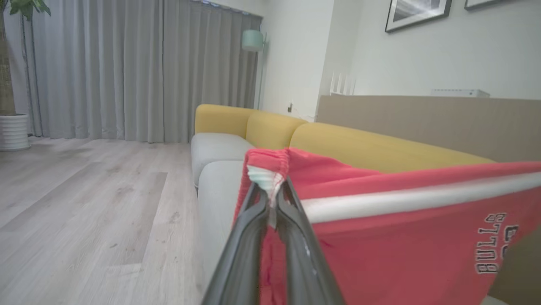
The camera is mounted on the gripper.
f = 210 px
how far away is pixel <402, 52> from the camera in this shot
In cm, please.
133.0 cm
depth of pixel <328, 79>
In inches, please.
67.3 in
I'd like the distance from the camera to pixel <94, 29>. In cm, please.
252.0 cm
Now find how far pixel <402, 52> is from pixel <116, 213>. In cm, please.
208.3 cm
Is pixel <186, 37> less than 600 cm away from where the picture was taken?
yes
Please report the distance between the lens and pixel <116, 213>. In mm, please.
1231 mm
